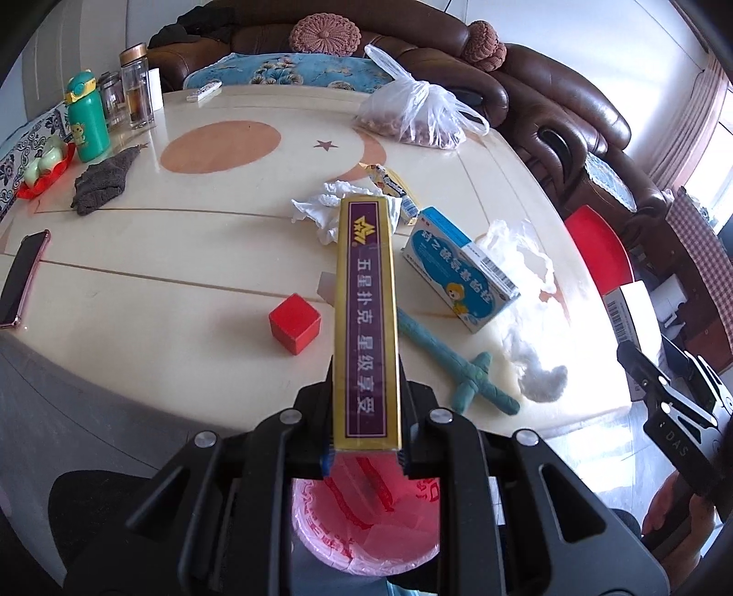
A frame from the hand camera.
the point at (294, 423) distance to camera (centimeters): 7.4
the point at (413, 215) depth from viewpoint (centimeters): 30.3
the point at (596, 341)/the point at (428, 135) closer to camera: point at (596, 341)
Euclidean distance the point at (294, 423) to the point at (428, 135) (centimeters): 51.7
